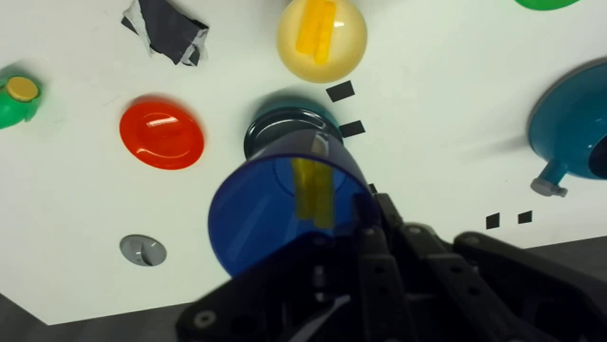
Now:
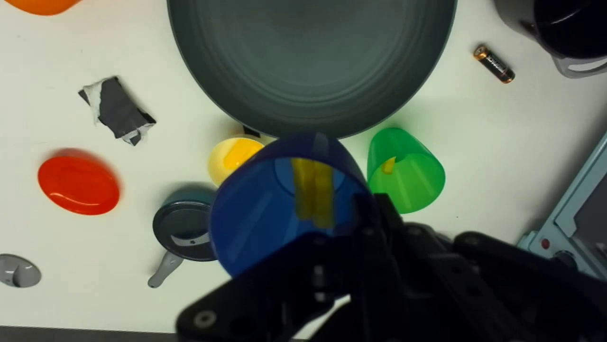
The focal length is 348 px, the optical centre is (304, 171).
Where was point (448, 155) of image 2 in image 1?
out of view
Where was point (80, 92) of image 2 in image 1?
[123, 20]
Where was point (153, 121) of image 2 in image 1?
[206, 27]
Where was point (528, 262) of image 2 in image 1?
on the gripper
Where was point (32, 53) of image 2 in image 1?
out of view
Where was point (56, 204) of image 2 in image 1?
[144, 162]
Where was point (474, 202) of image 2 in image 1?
out of view
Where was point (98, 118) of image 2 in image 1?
[150, 46]
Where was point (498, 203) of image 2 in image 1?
out of view
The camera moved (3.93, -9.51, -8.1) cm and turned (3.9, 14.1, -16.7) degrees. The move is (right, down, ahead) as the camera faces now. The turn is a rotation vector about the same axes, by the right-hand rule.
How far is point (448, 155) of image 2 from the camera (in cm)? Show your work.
Same point in image 1: out of view, so can't triangulate
Depth by eye ≈ 42.8 cm
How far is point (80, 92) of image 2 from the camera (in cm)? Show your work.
Same point in image 1: (123, 20)
Lens distortion: small
Corrected for the turn = (123, 20) rotated by (-3.9, -14.1, 16.7) degrees = (65, -38)
Shift in y = -38 − 92 = -130 px
Pixels from centre = -38 − 171 = -209 px
Depth = (focal length × move down − pixels from centre × move ahead) ÷ shift = (348 × (-9.51) − (-209) × (-8.1)) ÷ (-130) = (-3309.48 − 1692.9) ÷ (-130) = -5002.38 ÷ (-130) = 38.5 cm
